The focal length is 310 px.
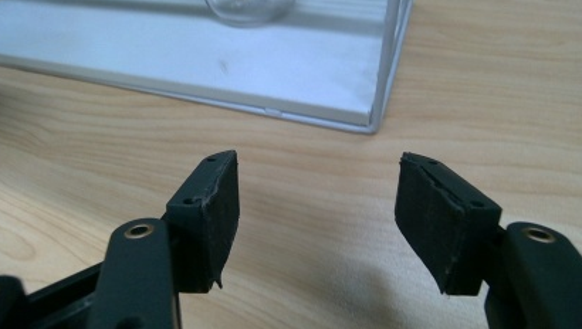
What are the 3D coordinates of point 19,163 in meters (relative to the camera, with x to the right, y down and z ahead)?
(-0.163, 0.000, 0.185)

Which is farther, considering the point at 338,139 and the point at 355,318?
the point at 338,139

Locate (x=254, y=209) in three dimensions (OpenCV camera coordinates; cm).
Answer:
(-1.7, 2.1, 14.8)

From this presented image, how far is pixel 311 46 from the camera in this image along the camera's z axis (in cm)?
19.7

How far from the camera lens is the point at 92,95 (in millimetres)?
218

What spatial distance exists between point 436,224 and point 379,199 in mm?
63

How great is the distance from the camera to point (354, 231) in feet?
0.45

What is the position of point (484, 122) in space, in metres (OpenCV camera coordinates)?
(0.104, -0.023, 0.165)

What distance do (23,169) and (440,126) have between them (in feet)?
0.79

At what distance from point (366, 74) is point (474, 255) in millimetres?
125

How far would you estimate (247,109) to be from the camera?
0.18 meters

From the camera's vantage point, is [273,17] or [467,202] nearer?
[467,202]

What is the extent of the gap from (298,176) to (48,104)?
0.19 m

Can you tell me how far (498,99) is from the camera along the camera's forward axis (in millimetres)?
174

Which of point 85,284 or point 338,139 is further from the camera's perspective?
point 338,139

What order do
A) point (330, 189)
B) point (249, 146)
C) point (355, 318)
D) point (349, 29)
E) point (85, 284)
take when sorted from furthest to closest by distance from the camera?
point (349, 29) > point (249, 146) > point (330, 189) > point (355, 318) > point (85, 284)

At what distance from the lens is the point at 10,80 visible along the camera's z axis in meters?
0.24

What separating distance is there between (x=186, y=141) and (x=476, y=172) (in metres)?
0.15

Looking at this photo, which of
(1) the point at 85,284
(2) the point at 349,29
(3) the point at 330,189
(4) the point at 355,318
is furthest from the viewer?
(2) the point at 349,29

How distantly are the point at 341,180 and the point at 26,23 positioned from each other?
306 mm

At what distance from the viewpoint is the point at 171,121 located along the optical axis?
192 millimetres

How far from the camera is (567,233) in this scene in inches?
4.93

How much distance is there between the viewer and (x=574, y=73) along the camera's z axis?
181mm
